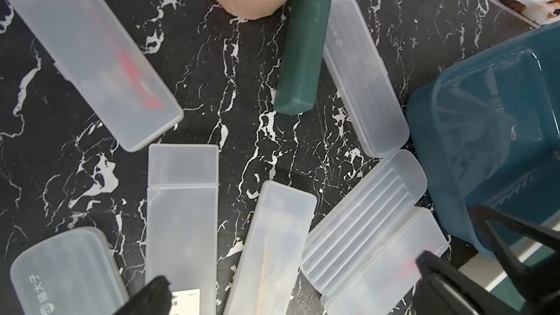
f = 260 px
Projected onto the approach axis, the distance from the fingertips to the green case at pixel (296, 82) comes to 21.5 centimeters.
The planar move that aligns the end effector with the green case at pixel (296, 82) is 0.2 centimeters right and 1.5 centimeters up.
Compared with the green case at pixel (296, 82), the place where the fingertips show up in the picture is lower.
